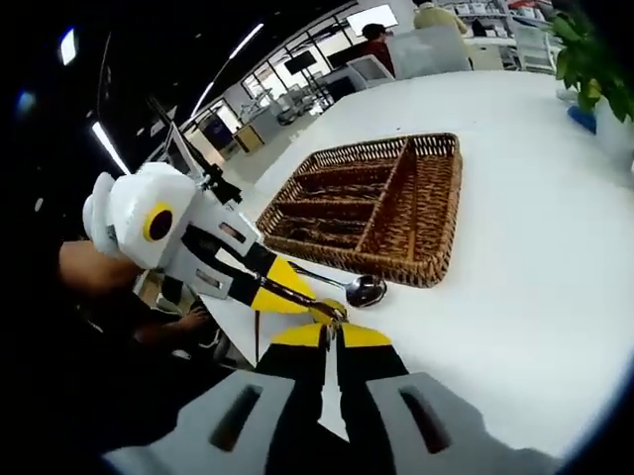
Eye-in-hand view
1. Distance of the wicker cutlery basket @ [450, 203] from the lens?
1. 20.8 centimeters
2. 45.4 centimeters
1.
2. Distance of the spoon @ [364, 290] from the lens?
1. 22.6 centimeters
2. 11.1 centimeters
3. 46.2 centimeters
1.
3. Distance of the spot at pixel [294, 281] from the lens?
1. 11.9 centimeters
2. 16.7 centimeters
2.
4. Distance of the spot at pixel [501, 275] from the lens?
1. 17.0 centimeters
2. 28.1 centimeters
1.
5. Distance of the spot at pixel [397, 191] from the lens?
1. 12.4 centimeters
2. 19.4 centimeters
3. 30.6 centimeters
3.
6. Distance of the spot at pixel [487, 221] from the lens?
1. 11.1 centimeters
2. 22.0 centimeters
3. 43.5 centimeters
2.
